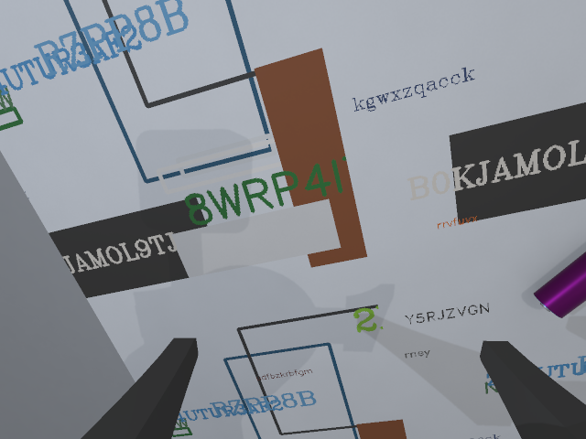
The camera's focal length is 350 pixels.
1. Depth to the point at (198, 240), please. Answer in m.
About 0.168 metres.
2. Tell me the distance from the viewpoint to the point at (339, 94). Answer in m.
About 0.137 metres.
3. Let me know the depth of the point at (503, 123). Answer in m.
About 0.136 metres.
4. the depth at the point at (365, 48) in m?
About 0.130 metres.
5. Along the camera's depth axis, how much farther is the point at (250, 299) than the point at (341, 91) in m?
About 0.043 metres.
